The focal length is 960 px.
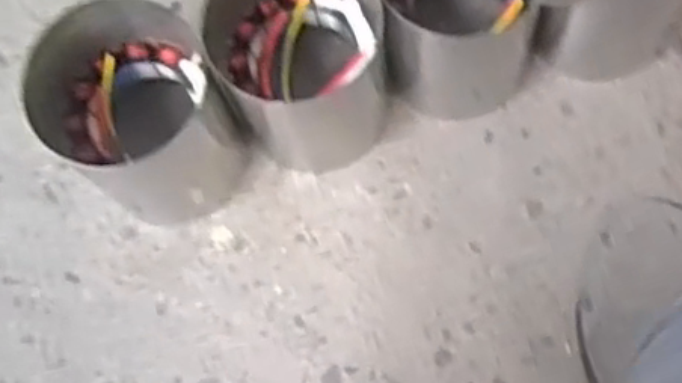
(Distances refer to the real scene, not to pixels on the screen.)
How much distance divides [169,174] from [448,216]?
0.22 m

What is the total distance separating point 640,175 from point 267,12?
319mm

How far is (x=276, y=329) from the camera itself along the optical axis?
0.74 m

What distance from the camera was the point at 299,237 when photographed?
758 millimetres

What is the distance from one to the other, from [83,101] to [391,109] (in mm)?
238

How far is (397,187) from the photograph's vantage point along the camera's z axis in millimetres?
765

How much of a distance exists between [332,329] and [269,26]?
0.775ft

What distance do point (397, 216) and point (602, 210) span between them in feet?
0.53

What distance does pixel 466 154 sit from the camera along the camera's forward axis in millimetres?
770

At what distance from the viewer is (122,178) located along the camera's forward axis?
0.74m

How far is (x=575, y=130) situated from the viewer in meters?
0.77

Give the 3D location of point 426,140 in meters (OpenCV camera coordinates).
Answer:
(0.070, -0.041, 0.775)

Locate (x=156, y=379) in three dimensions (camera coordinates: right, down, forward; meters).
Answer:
(-0.140, 0.144, 0.742)

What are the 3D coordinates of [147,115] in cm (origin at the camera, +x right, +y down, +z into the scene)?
(-15.1, -6.0, 76.8)

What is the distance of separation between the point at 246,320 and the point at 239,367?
3.6 cm

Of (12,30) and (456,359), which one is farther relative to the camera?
(12,30)

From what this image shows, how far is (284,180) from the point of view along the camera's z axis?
2.539ft

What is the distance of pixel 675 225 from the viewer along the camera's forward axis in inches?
29.00

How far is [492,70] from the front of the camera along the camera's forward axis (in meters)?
0.74
